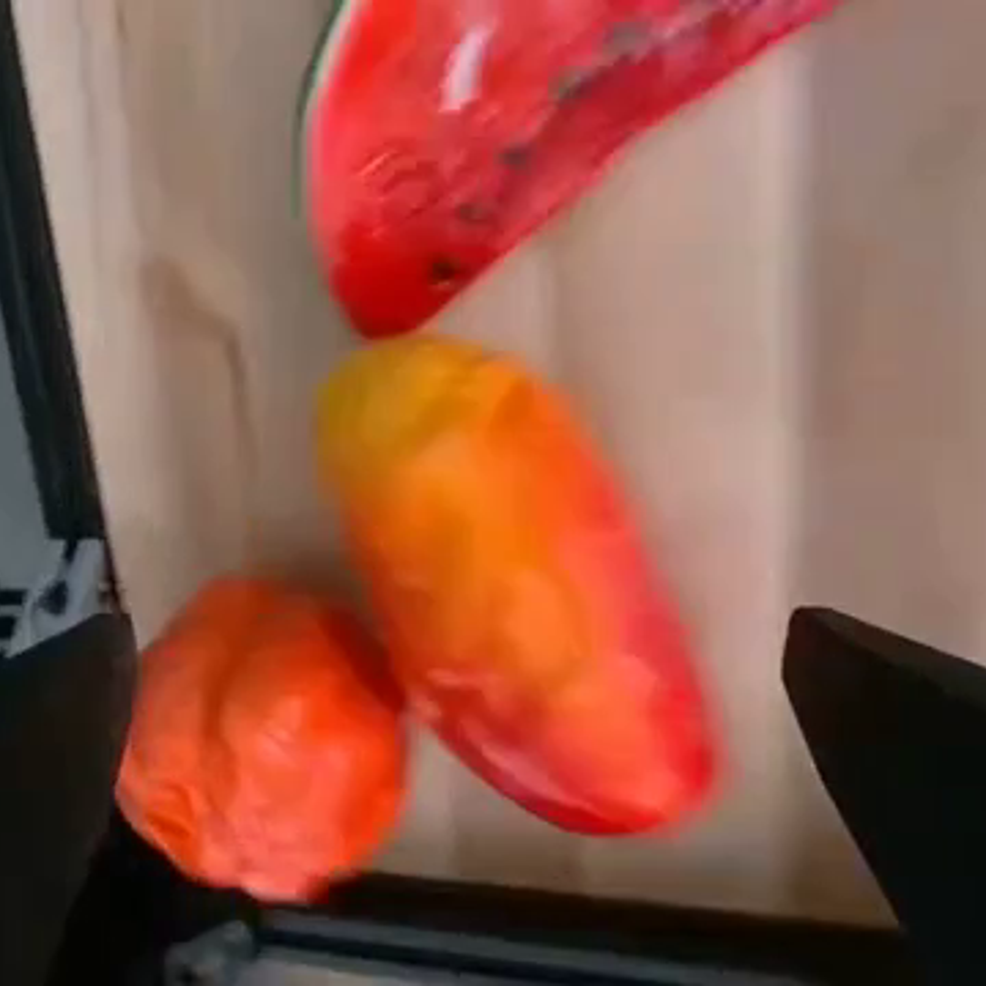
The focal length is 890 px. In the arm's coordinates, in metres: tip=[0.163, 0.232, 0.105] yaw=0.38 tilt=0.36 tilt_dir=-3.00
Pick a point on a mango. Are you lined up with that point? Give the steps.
Mango: at (519, 582)
Where the gripper would land: (563, 504)
Error right in the image: about -0.006 m
Error up in the image: about -0.014 m
Image right, in the arm's axes = (cos(yaw), sin(yaw)) = (cos(0.38), sin(0.38)) = (0.929, 0.371)
Image up, in the arm's axes = (-sin(yaw), cos(yaw)) = (-0.371, 0.929)
Move = error right * image right + error up * image up = -0.006 * (0.929, 0.371) + (-0.014) * (-0.371, 0.929) = (0.000, -0.015) m
New position = tip + move = (0.163, 0.232) + (0.000, -0.015) = (0.163, 0.217) m
Distance to move = sqrt(0.000^2 + (-0.015)^2) = 0.015 m
Lined up (within 0.02 m)? 0.015 < 0.02, so yes
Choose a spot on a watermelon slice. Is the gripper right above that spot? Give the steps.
Watermelon slice: at (527, 124)
Where the gripper would land: (563, 504)
Error right in the image: about -0.017 m
Error up in the image: about 0.071 m
Image right, in the arm's axes = (cos(yaw), sin(yaw)) = (cos(0.38), sin(0.38)) = (0.929, 0.371)
Image up, in the arm's axes = (-sin(yaw), cos(yaw)) = (-0.371, 0.929)
Move = error right * image right + error up * image up = -0.017 * (0.929, 0.371) + 0.071 * (-0.371, 0.929) = (-0.042, 0.060) m
New position = tip + move = (0.163, 0.232) + (-0.042, 0.060) = (0.121, 0.292) m
Distance to move = sqrt((-0.042)^2 + 0.060^2) = 0.073 m
Lined up (within 0.02 m)? 0.073 >= 0.02, so no
